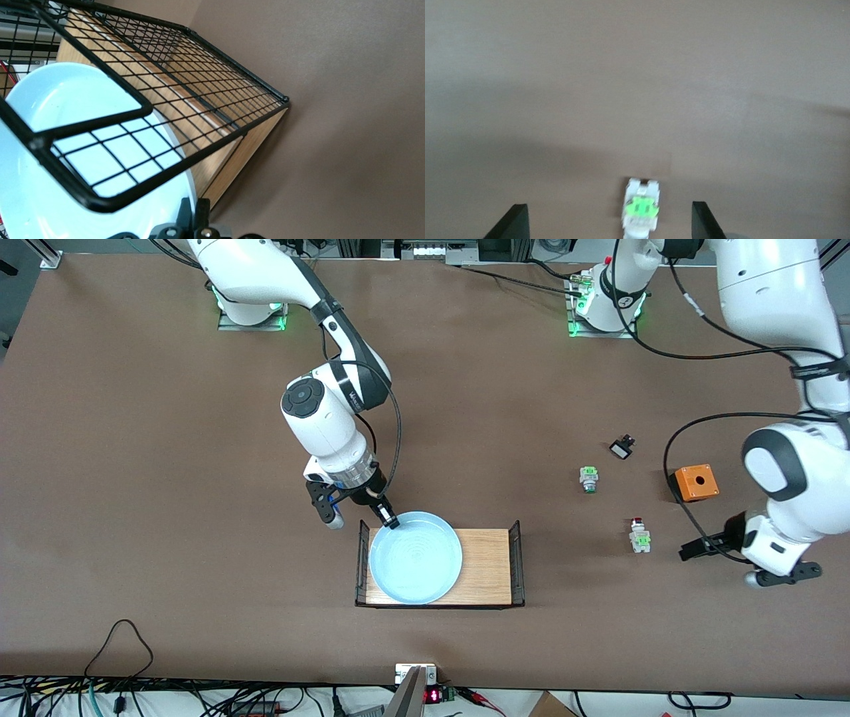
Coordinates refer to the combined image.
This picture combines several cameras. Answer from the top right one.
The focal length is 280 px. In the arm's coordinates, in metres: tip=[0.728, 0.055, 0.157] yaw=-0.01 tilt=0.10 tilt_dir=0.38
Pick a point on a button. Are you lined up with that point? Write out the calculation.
Button: at (640, 215)
Going straight down, the gripper lands at: (608, 150)
Offset right in the picture ≈ 0.034 m
Offset up in the picture ≈ -0.070 m
Picture right, in the arm's axes = (cos(yaw), sin(yaw)) = (cos(-0.01), sin(-0.01)) = (1.000, -0.010)
Picture up, in the arm's axes = (-sin(yaw), cos(yaw)) = (0.010, 1.000)
Move = offset right × picture right + offset up × picture up = 0.034 × (1.000, -0.010) + (-0.070) × (0.010, 1.000) = (0.033, -0.070) m
Target = tip + move = (0.728, 0.055) + (0.033, -0.070) = (0.761, -0.015) m
Length of the move = √(0.033² + (-0.070)²) = 0.077 m
Lined up (within 0.02 m)? 0.077 ≥ 0.02, so no
